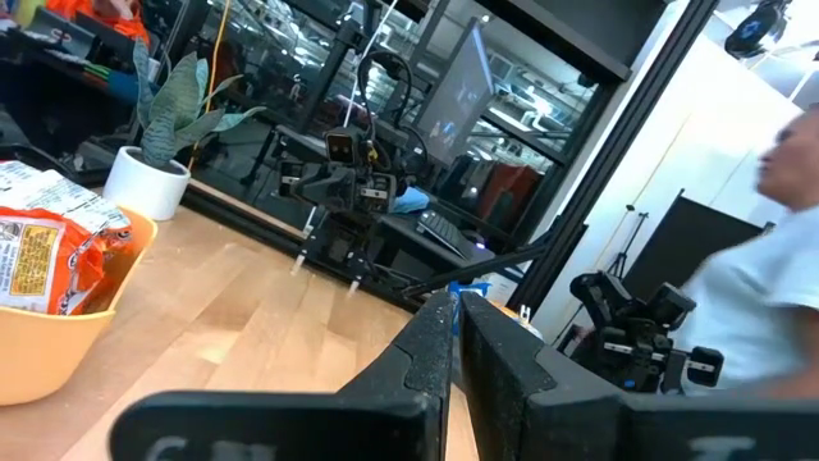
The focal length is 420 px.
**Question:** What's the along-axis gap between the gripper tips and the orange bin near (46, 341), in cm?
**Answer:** Roughly 11.0 cm.

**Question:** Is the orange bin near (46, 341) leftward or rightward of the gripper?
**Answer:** Left, I think.

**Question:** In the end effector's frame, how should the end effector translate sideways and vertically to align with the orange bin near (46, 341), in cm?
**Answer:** Go 22.9 cm to the left and 8.7 cm down.

